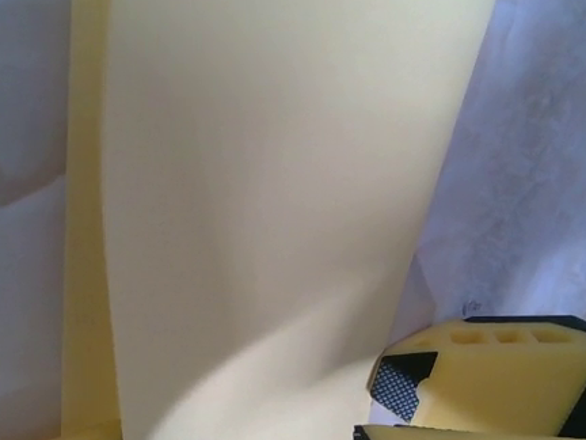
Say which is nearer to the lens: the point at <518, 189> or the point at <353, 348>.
The point at <353, 348>
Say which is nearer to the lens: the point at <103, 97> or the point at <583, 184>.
The point at <103, 97>
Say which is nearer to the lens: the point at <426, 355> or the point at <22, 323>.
The point at <22, 323>
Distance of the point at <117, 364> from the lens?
89 millimetres
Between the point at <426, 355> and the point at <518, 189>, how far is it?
71 millimetres
